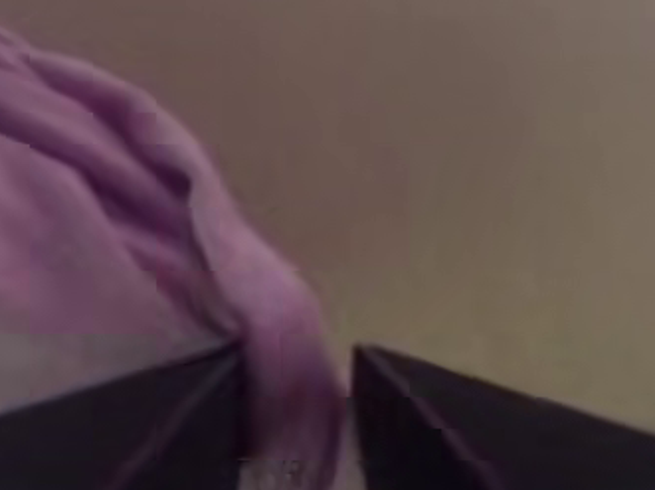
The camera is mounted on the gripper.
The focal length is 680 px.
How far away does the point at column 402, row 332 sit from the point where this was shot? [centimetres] 25.3 cm
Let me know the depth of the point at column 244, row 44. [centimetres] 27.5 cm
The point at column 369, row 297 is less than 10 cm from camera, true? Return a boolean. false
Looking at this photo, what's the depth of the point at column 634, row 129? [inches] 11.3 in
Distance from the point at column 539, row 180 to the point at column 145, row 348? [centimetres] 20.5 cm
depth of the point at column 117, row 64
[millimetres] 267 mm
